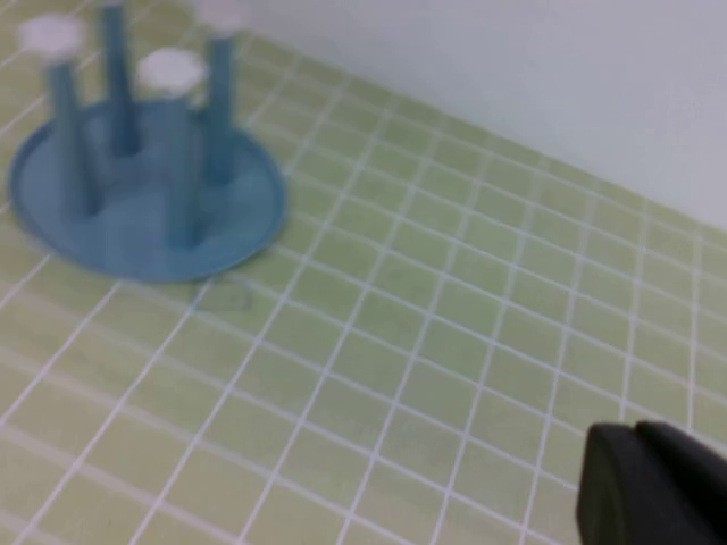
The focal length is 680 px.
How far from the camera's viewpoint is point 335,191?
0.553 m

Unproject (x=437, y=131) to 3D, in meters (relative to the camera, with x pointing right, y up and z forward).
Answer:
(0.076, 0.138, 0.630)

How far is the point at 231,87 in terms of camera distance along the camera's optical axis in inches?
18.51

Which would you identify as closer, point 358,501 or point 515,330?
point 358,501

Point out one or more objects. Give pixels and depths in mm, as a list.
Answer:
- stand (148, 215): 494 mm

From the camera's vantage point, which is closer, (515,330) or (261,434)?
(261,434)

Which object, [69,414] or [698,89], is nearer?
[69,414]

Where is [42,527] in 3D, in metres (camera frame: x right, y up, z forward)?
(-0.159, -0.126, 0.352)

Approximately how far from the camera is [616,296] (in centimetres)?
55.2

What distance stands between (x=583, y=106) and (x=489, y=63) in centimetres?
8.9

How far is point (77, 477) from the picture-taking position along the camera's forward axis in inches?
14.63

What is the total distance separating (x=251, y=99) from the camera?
601 millimetres

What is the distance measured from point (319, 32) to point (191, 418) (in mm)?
391

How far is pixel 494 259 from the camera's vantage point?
546 mm

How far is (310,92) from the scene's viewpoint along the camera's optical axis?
624 mm

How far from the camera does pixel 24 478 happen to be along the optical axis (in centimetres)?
36.5

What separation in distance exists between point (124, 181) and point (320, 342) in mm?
193

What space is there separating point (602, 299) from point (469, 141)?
189 mm
